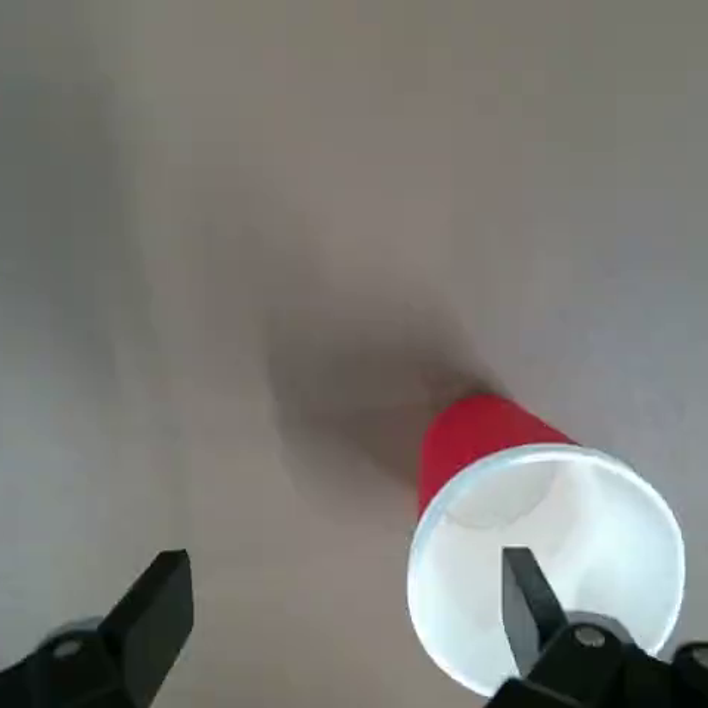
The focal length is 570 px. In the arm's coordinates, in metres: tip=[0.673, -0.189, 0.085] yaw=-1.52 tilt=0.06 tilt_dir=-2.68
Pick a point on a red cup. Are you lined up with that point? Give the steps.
Red cup: at (484, 424)
Going straight down, the gripper lands at: (357, 462)
Error right in the picture: about 0.041 m
Error up in the picture: about 0.028 m
Picture right, in the arm's axes = (cos(yaw), sin(yaw)) = (cos(-1.52), sin(-1.52)) = (0.051, -0.999)
Picture up, in the arm's axes = (-sin(yaw), cos(yaw)) = (0.999, 0.051)
Move = error right * picture right + error up * picture up = 0.041 * (0.051, -0.999) + 0.028 * (0.999, 0.051) = (0.030, -0.040) m
Target = tip + move = (0.673, -0.189) + (0.030, -0.040) = (0.703, -0.229) m
Distance to move = sqrt(0.030^2 + (-0.040)^2) = 0.050 m
Lined up (within 0.02 m)? 0.050 >= 0.02, so no
